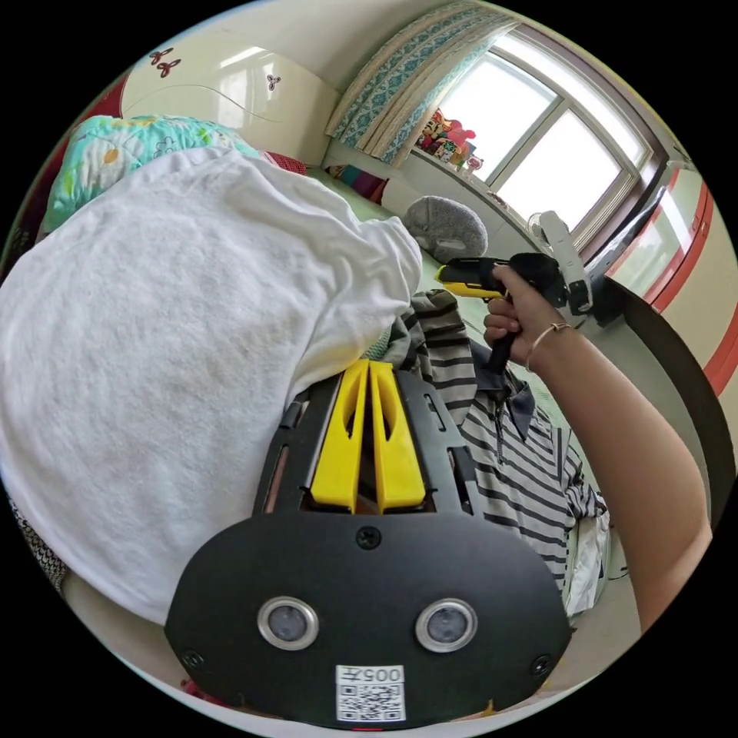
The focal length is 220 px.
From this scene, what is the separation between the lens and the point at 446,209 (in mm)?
703

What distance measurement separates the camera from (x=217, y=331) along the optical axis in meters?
0.083

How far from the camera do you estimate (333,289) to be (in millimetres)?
129

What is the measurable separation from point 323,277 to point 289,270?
0.022 m

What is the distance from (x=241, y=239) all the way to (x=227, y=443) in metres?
0.116

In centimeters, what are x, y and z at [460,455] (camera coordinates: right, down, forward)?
(3.3, 3.1, 7.5)

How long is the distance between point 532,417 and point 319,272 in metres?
0.499

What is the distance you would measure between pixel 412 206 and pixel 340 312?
3.298 ft

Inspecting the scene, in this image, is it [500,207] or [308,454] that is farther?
[500,207]

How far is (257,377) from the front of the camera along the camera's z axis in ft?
0.308

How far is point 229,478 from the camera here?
0.077 metres

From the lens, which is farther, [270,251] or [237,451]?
[270,251]

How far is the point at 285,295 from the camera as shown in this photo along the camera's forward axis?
0.109 metres

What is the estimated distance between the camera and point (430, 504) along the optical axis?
62 mm

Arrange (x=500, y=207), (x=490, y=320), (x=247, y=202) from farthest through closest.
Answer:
(x=500, y=207) → (x=490, y=320) → (x=247, y=202)

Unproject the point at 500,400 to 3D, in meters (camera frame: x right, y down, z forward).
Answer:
(0.223, 0.043, 0.335)

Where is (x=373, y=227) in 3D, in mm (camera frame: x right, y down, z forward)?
(1, -117, 150)

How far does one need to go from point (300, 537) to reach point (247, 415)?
63 millimetres

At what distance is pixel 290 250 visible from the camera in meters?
0.120

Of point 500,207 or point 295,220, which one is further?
point 500,207

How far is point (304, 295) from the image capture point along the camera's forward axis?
11.6 cm

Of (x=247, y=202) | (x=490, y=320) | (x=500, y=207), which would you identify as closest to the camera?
(x=247, y=202)

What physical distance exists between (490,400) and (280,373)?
34.1cm
